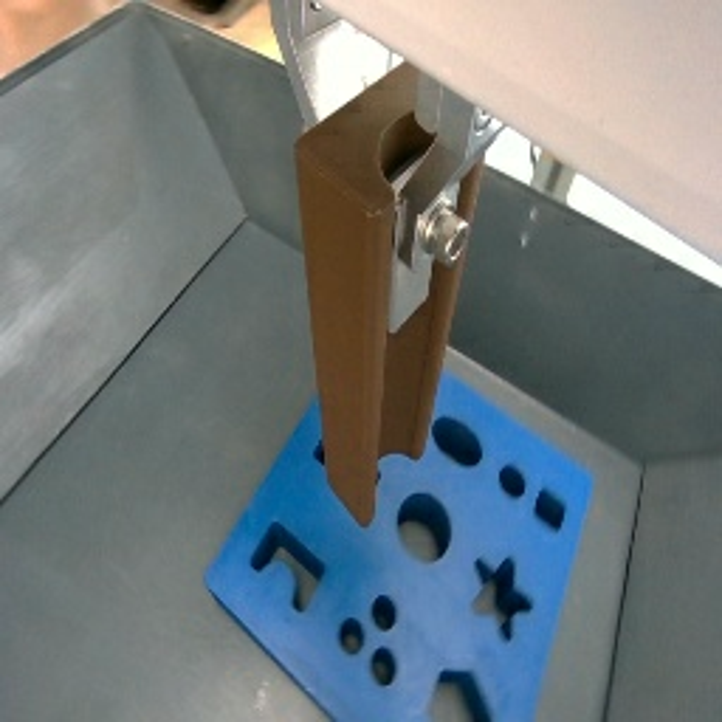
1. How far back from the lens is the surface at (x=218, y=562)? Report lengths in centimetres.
32.7 centimeters
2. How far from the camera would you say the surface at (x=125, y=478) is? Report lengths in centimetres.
40.4 centimeters
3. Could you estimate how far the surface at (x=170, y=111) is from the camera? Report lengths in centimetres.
50.0 centimeters
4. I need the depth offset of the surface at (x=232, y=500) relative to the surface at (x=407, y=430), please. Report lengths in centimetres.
17.3 centimeters
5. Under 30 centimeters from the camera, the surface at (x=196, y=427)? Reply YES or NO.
NO
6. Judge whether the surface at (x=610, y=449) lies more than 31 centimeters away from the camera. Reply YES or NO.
YES
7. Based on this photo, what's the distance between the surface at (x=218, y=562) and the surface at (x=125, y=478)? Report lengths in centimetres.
13.8 centimeters
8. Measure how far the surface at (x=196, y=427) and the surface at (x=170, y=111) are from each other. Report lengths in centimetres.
27.8 centimeters
